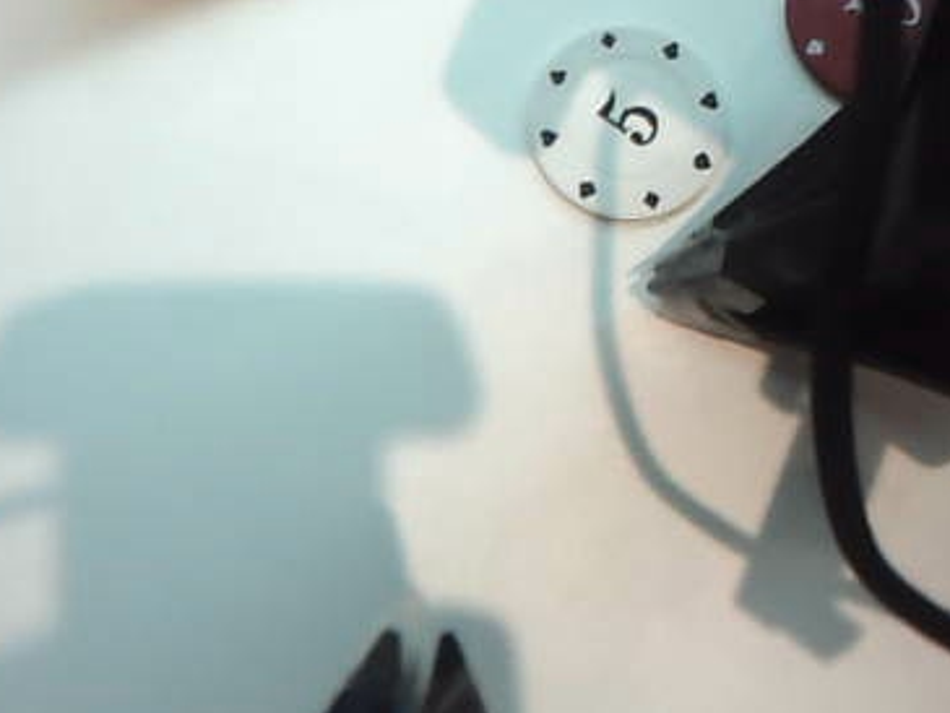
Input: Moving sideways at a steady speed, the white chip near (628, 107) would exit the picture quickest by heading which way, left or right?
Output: right
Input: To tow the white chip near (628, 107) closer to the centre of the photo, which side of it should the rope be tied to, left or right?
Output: left
